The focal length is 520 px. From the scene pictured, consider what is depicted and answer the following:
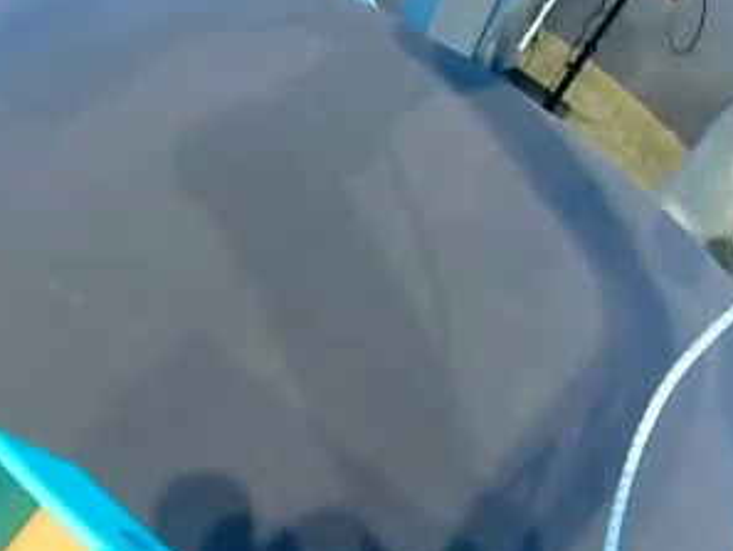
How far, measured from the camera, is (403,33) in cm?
64.3

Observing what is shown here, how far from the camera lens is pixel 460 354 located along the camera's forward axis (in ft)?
1.430

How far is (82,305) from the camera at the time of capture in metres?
0.380

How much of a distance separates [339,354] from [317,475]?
0.320 feet

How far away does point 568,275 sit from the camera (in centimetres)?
50.9

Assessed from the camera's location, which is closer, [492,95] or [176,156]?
[176,156]

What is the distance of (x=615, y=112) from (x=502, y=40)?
1.350m

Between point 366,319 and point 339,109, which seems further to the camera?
point 339,109

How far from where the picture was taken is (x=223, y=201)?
0.455 m

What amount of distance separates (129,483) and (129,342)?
0.111m

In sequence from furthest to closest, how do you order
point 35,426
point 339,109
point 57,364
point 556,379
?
point 339,109
point 556,379
point 57,364
point 35,426

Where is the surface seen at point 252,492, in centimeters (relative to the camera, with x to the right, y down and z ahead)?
(-8.0, 15.5, 34.4)

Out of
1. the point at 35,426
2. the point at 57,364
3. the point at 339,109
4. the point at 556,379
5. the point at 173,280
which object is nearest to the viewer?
the point at 35,426

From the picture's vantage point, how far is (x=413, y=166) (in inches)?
20.65

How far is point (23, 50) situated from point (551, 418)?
28.34 inches

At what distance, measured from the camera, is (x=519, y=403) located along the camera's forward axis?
0.429 meters

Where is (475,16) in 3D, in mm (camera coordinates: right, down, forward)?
(227, -516, 928)

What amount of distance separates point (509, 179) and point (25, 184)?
0.493 metres

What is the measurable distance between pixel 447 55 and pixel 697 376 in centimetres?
48.6

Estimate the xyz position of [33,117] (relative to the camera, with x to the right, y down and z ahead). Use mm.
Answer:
(-343, -189, 463)

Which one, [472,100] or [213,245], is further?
[472,100]

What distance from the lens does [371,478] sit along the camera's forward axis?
1.212ft

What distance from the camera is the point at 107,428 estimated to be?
1.114 ft
